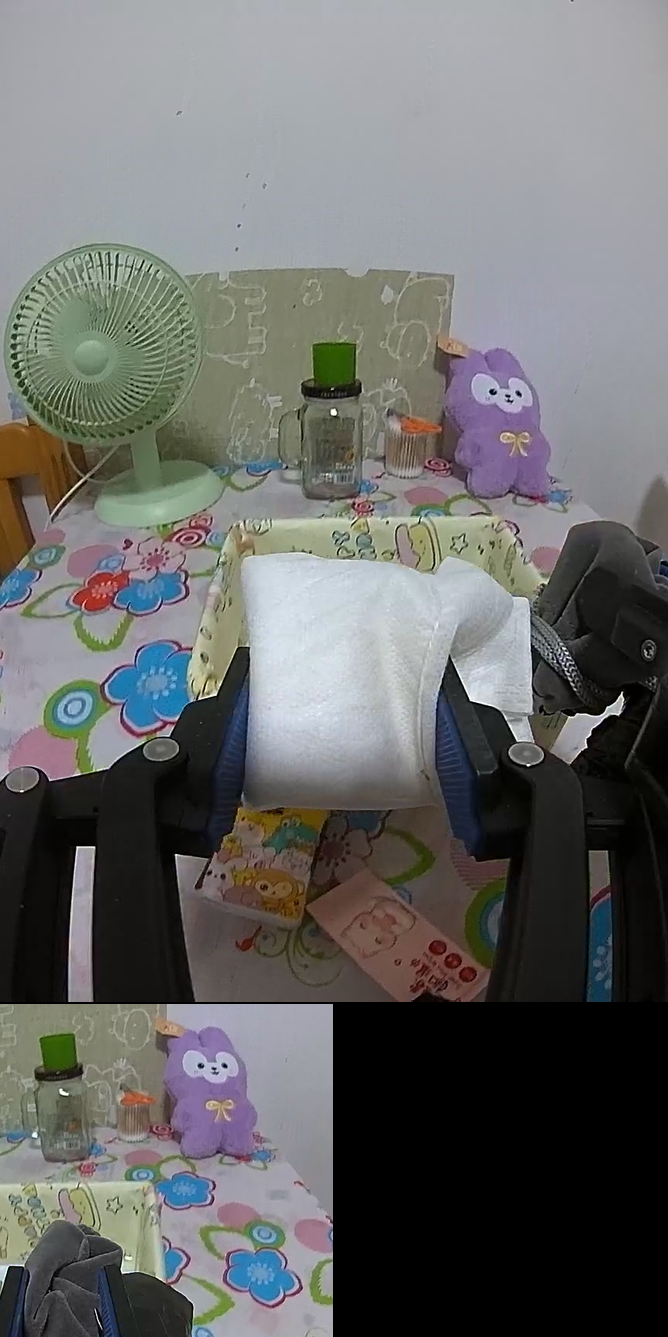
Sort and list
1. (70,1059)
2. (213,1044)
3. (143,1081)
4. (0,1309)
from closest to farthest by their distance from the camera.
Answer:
(0,1309) < (70,1059) < (213,1044) < (143,1081)

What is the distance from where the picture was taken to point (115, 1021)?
620 mm

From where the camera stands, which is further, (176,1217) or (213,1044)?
(213,1044)

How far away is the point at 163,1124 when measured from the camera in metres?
0.699

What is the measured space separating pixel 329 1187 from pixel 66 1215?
2.282ft

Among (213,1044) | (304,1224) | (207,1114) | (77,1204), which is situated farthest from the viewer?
(213,1044)

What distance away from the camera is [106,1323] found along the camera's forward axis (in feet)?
0.303

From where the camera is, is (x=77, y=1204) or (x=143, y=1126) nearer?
(x=77, y=1204)

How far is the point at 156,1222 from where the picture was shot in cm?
27.5

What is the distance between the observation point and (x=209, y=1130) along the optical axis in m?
0.570

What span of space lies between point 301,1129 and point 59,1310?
2.436 ft

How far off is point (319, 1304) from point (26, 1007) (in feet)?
1.967

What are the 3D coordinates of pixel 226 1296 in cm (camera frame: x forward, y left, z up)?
(34.0, -5.9, -11.3)

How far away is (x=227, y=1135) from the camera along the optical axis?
1.892 feet

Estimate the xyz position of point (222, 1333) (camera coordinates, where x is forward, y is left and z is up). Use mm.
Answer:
(302, -53, -132)

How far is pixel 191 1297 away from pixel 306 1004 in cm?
57.9

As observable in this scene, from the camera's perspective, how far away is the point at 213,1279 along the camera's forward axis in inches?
14.18

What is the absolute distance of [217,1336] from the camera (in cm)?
29.9

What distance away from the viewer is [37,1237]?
0.328m

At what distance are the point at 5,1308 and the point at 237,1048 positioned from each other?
66.0 centimetres

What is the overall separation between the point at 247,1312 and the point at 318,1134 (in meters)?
0.553

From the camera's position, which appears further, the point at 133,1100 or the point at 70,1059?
the point at 133,1100

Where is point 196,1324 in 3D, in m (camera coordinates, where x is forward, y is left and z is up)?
(0.311, -0.030, -0.127)
